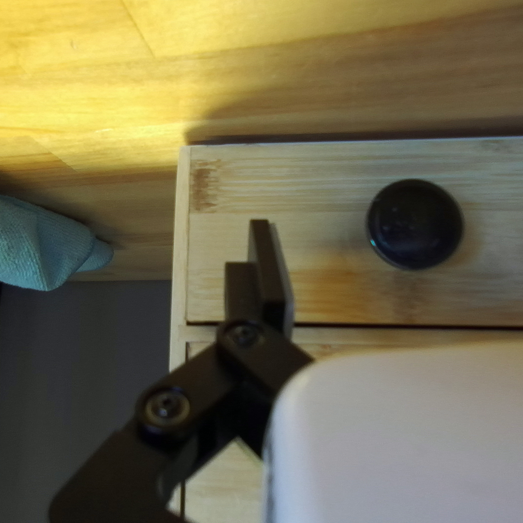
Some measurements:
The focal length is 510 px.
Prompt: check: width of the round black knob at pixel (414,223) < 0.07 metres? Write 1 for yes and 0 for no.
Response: 1

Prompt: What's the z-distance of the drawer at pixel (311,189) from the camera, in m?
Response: 0.201 metres

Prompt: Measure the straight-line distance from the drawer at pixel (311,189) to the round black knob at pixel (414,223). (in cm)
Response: 4.1 centimetres

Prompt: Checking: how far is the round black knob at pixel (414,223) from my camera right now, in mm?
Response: 179 millimetres

